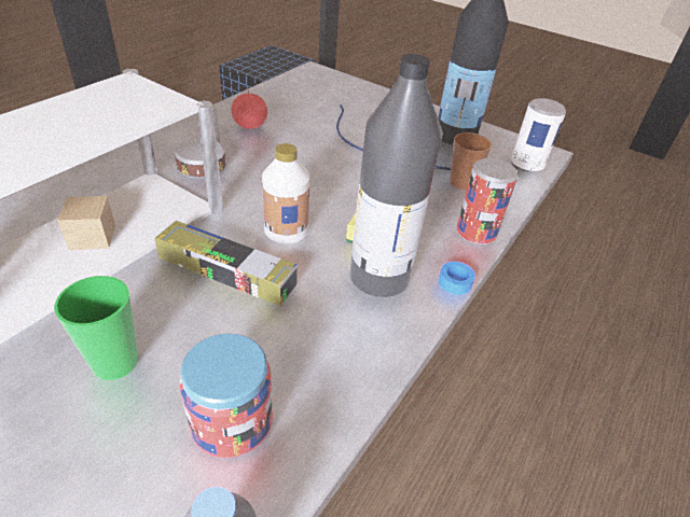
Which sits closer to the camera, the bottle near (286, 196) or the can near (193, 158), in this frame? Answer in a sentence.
I'd say the bottle.

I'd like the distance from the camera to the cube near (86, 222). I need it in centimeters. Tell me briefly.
Roughly 69 cm from the viewpoint.

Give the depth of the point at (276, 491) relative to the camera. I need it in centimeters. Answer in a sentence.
The point at (276, 491) sits about 50 cm away.

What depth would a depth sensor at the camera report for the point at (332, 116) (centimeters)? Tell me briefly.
110 cm, roughly.

